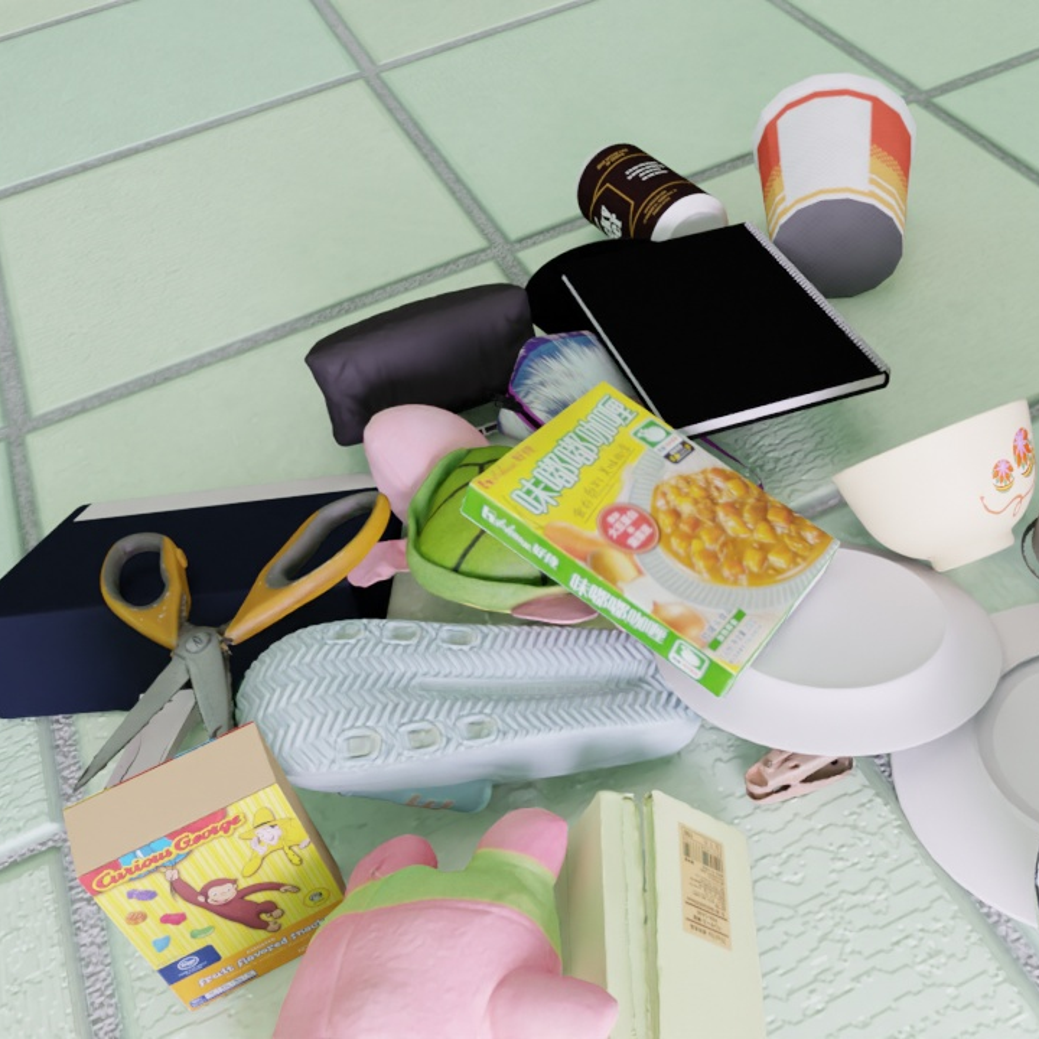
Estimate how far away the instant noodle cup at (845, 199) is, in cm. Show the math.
Edges: (835, 73), (835, 298)
Physical size ≈ 16.6 cm
Apparent size = 298 − 73 = 225 px
Focal length ≈ 1320 px
Distance = focal length × physical size ÷ apparent size = 1320 × 16.6 ÷ 225 = 97.4 cm
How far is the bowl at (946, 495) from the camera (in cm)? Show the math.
Edges: (841, 496), (1031, 420)
Physical size ≈ 11.8 cm
Apparent size = √((1031 − 841)² + (496 − 420)²) = 205 px
Distance = focal length × physical size ÷ apparent size = 1320 × 11.8 ÷ 205 = 76.0 cm
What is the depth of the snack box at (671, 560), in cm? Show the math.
Edges: (522, 440), (781, 625)
Physical size ≈ 17.0 cm
Apparent size = √((781 − 522)² + (625 − 440)²) = 318 px
Distance = focal length × physical size ÷ apparent size = 1320 × 17.0 ÷ 318 = 70.6 cm
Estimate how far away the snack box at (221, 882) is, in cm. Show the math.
Edges: (158, 765), (265, 974)
Physical size ≈ 11.0 cm
Apparent size = √((265 − 158)² + (974 − 765)²) = 235 px
Distance = focal length × physical size ÷ apparent size = 1320 × 11.0 ÷ 235 = 61.8 cm
